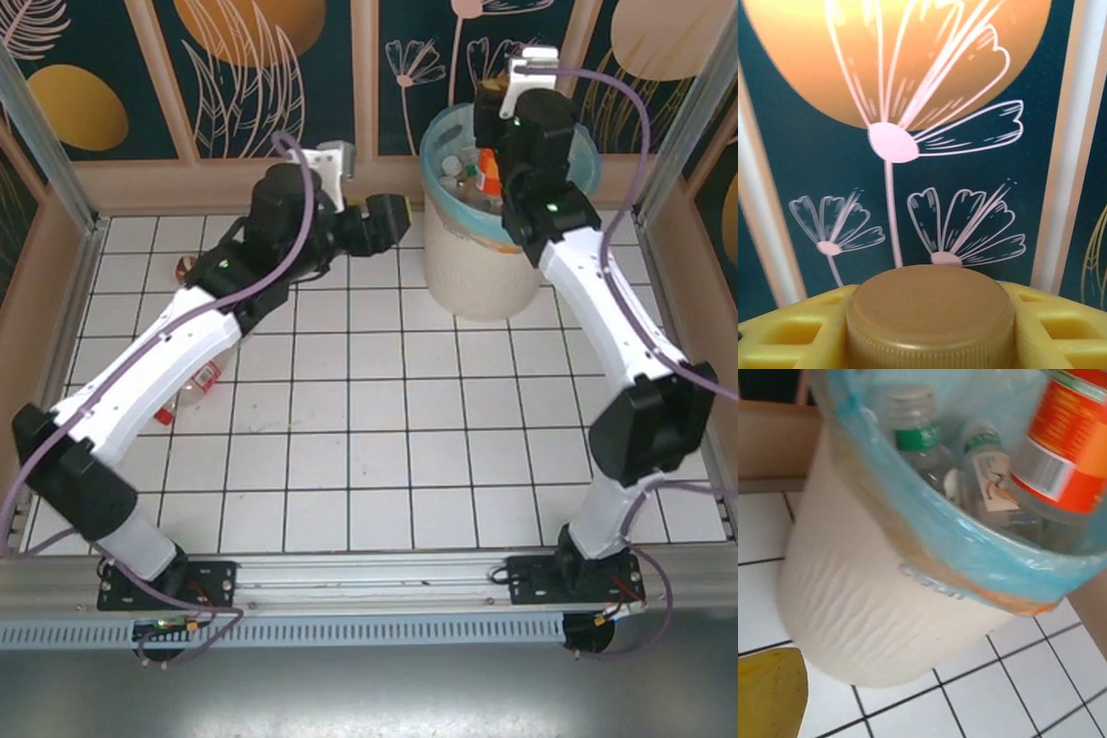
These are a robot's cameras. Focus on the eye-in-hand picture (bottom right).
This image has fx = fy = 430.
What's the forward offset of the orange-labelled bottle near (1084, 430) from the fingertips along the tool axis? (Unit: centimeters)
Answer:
15.2
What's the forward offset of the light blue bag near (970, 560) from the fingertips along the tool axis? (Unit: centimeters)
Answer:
14.8
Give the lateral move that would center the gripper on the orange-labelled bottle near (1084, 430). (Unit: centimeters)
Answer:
6.4 to the right
